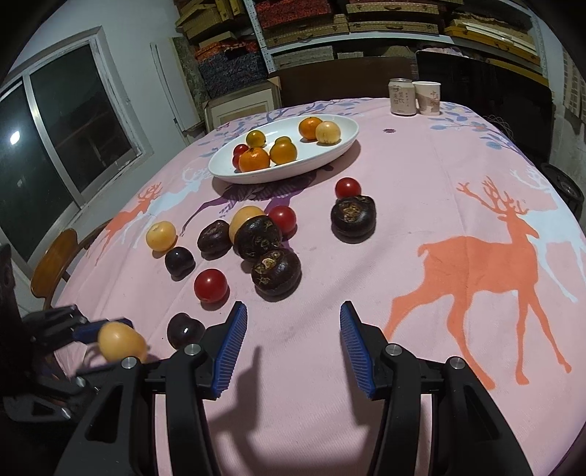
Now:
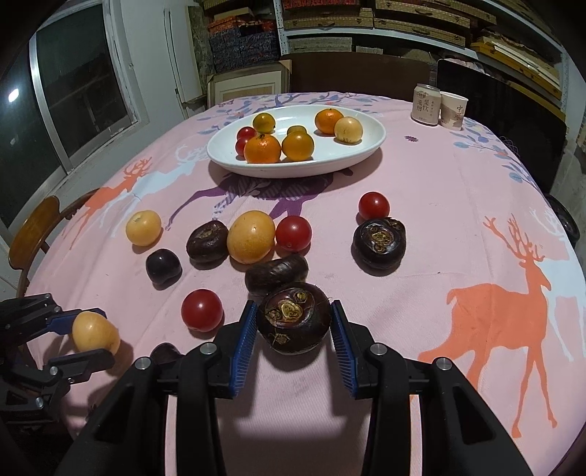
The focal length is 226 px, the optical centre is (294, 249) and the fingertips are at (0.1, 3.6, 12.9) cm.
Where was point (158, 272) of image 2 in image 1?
[175, 265]
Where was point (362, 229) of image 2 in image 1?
[336, 207]
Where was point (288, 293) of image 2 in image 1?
[269, 255]
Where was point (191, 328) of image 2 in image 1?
[202, 300]
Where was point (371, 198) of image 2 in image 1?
[344, 182]
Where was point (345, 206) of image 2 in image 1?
[326, 195]
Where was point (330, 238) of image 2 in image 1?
[313, 220]
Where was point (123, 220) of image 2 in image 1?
[142, 233]
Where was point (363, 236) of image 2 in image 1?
[336, 211]
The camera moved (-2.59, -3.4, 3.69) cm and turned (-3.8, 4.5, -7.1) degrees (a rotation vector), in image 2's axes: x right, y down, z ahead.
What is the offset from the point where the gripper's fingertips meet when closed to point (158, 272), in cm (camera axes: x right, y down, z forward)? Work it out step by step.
Match in image 1: (175, 265)
Lens distortion: too large to triangulate
Depth ≈ 16.5 cm
Right of the camera ≈ -11.6 cm
Down from the camera ≈ 2.0 cm
Offset = (right, down, depth) - fingertips = (-11.6, 2.0, 16.5) - (0.1, 3.6, 12.9) = (-11.7, -1.6, 3.6) cm
Between the fingers? no
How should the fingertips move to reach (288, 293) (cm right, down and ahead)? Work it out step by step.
Match in image 1: (269, 255)
Lens distortion: small
Without the rotation = (269, 255) rotated by (3.8, -4.5, 7.1) degrees = (251, 236)
Disparity in y = 236 - 293 = -57 px
Pixels from centre = 236 - 249 = -13 px
Depth = (focal length · move down - pixels from centre · move ahead) / disparity = (226 · (-3.4) - (-13) · 3.69) / (-57) = (-768.4 - (-47.97)) / (-57) = -720.43 / (-57) = 12.6 cm
Right of the camera = (x - centre x) · depth / focal length = (288 - 294) · 12.6 / 226 = -0.3 cm
Down from the camera = (y - centre y) · depth / focal length = (293 - 249) · 12.6 / 226 = 2.5 cm
Offset = (right, down, depth) - fingertips = (-0.3, 2.5, 12.6) - (0.1, 3.6, 12.9) = (-0.4, -1.1, -0.3) cm
Between the fingers? maybe
